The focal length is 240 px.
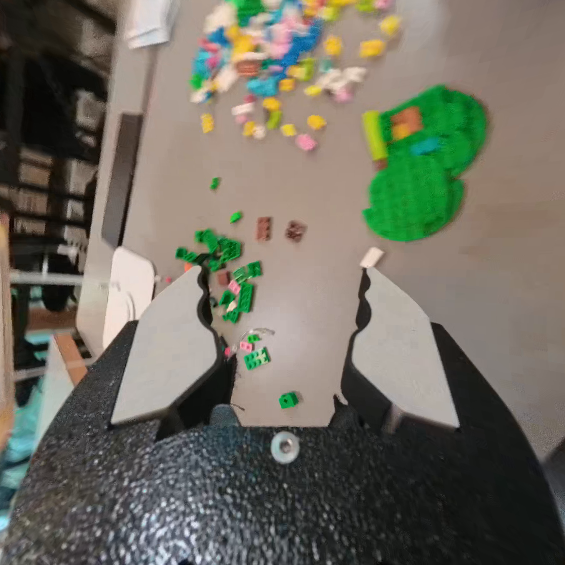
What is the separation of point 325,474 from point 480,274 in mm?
162

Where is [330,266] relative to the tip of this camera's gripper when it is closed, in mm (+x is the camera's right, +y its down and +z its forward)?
(42, -5, 65)

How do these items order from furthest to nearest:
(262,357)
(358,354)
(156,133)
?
(156,133), (262,357), (358,354)

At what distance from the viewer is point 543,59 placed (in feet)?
0.43

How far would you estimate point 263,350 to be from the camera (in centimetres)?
24.9

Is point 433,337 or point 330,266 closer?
point 433,337

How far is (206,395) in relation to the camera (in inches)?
2.72

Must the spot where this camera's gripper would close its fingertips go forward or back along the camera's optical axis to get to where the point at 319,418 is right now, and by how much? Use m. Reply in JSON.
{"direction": "forward", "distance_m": 0.070}

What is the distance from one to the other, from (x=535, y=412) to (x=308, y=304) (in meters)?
0.16

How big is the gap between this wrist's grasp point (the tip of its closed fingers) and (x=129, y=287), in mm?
401

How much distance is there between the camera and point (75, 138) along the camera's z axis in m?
1.34

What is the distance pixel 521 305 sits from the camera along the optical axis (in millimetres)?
139

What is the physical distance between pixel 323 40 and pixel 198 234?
0.23 meters

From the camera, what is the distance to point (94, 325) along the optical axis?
539 mm

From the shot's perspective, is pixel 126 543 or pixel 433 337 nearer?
pixel 126 543

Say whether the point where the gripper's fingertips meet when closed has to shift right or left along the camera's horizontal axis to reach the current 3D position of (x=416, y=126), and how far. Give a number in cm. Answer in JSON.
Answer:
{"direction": "right", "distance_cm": 9.1}

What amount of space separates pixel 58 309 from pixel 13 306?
17.14 inches

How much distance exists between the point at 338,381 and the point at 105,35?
3.74 m

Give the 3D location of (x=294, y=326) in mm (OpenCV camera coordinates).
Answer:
(12, 43, 231)

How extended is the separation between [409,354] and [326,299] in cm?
13.7

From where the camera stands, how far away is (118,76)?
463mm

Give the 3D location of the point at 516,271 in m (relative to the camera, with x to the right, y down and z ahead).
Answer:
(0.138, -0.007, 0.140)

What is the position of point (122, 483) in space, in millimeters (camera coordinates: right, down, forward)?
(-30, 38, 44)

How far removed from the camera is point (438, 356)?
0.07m

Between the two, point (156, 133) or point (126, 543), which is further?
point (156, 133)

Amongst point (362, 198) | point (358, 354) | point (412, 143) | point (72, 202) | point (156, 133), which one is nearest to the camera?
point (358, 354)

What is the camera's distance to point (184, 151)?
33.7cm
